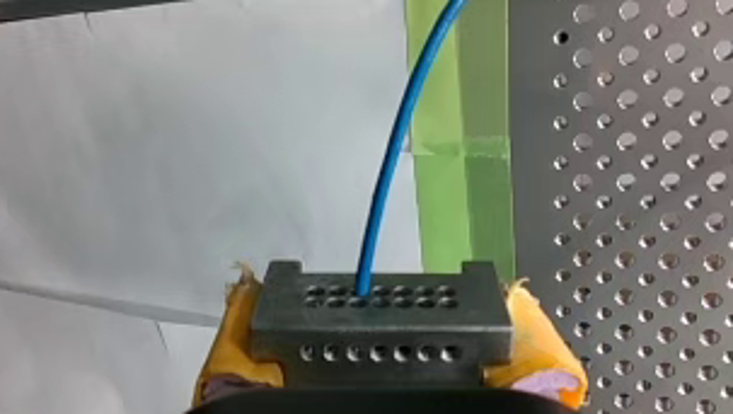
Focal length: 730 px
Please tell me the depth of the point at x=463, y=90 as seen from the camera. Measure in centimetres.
36.5 cm.
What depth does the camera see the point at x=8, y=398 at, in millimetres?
It's roughly 542 mm from the lens.
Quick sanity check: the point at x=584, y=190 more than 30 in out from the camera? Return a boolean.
False
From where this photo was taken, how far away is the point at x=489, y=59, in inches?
About 14.0 in.
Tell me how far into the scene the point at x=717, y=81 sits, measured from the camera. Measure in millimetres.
About 329 mm.
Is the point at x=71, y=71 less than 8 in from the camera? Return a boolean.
False
